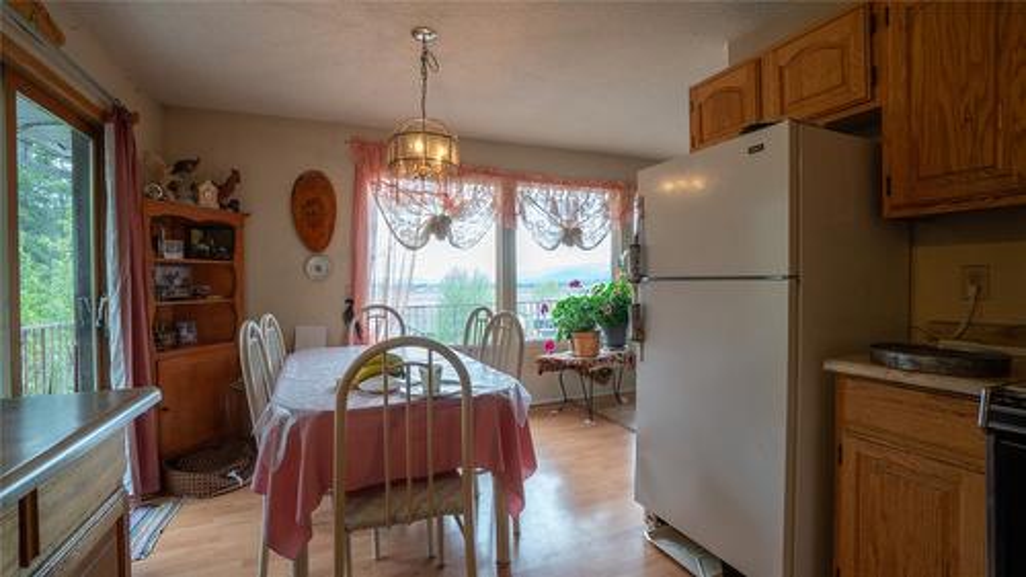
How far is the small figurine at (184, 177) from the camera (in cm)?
302.9
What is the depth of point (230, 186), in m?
3.199
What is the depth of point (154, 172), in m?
2.824
